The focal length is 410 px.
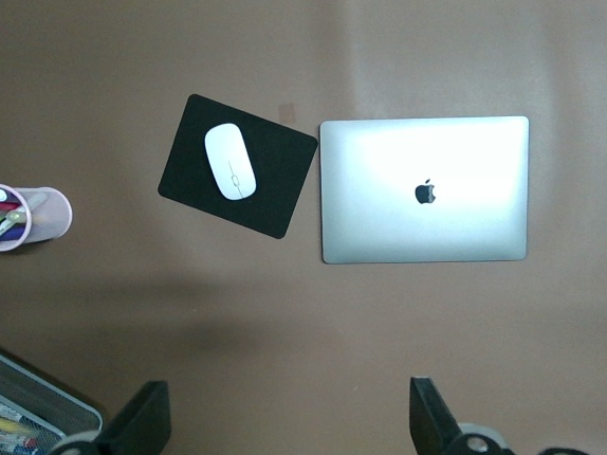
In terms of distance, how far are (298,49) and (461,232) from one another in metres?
0.361

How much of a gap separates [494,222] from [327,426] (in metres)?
0.409

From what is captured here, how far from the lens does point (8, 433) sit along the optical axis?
24.95 inches

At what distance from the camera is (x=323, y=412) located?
0.642 metres

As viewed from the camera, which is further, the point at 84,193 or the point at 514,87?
the point at 84,193

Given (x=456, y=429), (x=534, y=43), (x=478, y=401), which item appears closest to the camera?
(x=456, y=429)

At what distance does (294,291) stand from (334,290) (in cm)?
6.2

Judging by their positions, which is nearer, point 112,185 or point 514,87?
point 514,87

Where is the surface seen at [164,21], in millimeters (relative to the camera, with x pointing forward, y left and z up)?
(614, 206, 305)

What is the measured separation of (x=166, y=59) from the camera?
2.028 ft

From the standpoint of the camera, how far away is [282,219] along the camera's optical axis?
0.624 metres

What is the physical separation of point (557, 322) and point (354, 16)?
548mm

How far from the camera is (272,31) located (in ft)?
1.981

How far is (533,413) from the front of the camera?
617mm

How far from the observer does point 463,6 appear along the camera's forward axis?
1.907 feet

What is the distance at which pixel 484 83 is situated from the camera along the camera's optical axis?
1.925 ft

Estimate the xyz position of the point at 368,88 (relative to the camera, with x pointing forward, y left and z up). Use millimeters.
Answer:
(600, -96, 204)

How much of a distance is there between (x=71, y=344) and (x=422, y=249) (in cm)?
57.5

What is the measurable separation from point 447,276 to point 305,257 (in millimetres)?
218

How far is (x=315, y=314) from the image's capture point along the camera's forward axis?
631 mm

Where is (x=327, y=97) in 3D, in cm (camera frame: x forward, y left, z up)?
(60.5, -3.5, 19.1)

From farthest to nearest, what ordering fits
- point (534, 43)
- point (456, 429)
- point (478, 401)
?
1. point (478, 401)
2. point (534, 43)
3. point (456, 429)
